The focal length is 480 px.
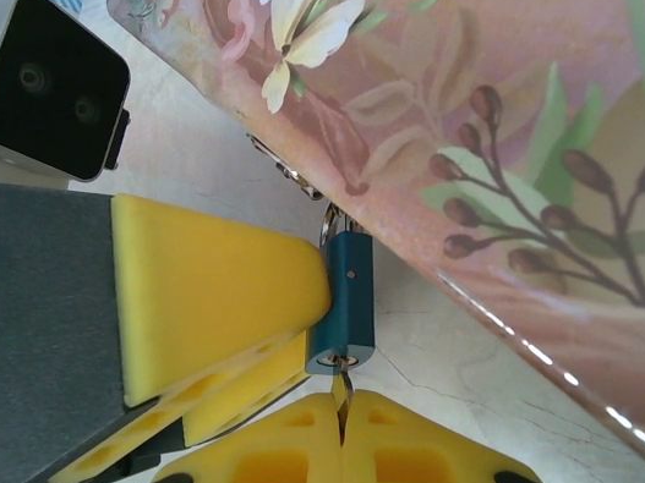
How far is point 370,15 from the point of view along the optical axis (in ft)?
0.230

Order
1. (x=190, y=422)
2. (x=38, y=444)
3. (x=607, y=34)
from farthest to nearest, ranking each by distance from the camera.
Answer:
(x=190, y=422) > (x=38, y=444) > (x=607, y=34)

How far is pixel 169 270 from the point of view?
79 millimetres

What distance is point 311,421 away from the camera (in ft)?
0.264

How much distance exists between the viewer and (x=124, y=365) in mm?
73

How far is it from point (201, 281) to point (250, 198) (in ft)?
0.528

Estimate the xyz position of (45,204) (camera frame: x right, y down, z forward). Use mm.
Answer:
(-46, -6, 80)

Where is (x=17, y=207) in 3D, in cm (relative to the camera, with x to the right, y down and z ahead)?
(-5.0, -0.6, 7.9)

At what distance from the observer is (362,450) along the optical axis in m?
0.069

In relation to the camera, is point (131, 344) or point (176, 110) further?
point (176, 110)

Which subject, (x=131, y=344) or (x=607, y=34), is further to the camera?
(x=131, y=344)

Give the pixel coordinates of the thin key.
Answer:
[343, 376]

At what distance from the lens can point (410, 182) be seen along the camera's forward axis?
0.061 metres

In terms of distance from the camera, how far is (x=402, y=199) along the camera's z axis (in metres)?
0.061

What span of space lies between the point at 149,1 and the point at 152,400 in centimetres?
11.2

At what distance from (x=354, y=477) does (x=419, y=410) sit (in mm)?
95

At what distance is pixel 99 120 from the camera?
15.1cm

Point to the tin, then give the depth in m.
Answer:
[498, 127], 0.053 m
